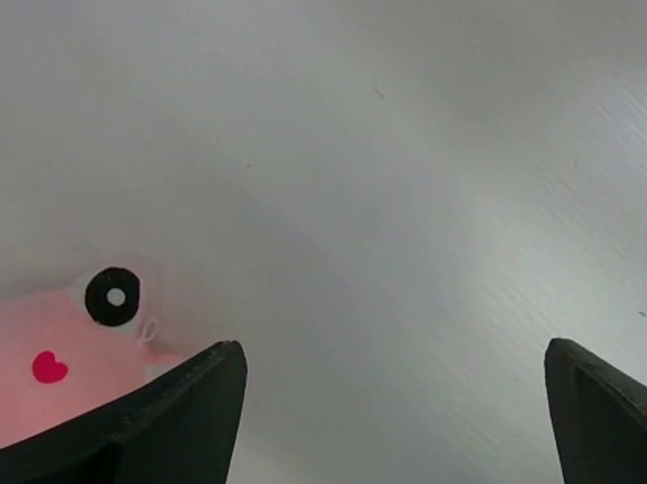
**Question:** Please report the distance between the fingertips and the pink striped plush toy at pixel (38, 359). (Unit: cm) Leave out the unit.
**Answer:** 21.8

